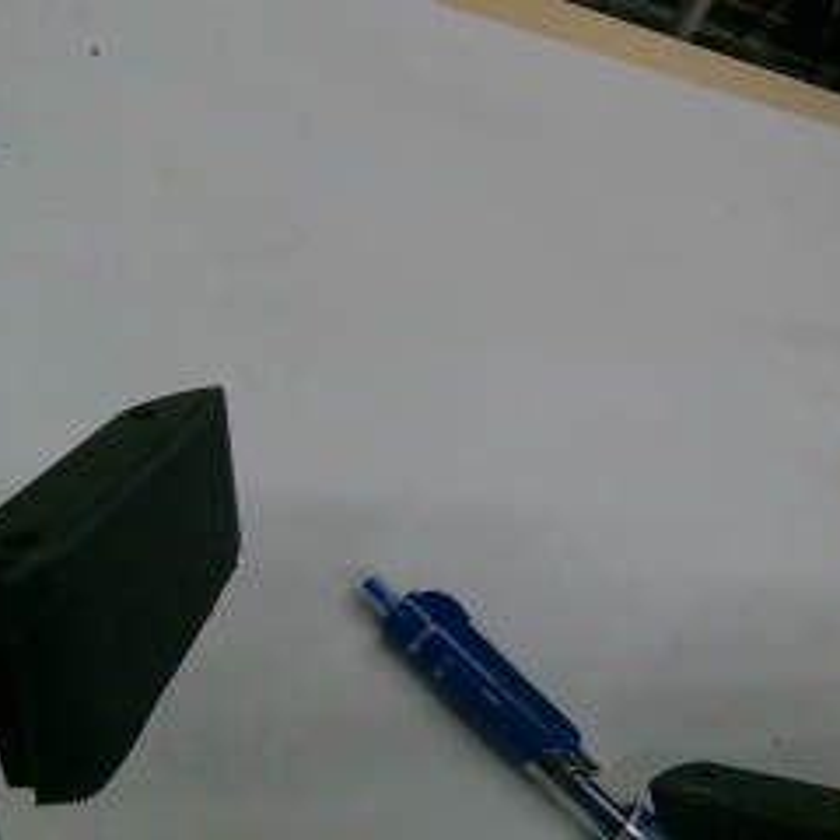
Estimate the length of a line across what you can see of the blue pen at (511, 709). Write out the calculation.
Actual size ≈ 1.5 cm
Opposite edges: (484, 736), (534, 687)
Size in pixels = √((534 - 484)² + (736 - 687)²) = 70 px
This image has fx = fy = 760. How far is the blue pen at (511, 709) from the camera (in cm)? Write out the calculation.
Depth = focal length · actual size / size in pixels = 760 · 1.5 / 70 = 16.3 cm
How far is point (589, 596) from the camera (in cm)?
20.1
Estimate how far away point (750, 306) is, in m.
0.310
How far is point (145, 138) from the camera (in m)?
0.235
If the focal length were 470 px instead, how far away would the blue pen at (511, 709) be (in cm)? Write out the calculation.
Depth = focal length · actual size / size in pixels = 470 · 1.5 / 70 = 10.1 cm
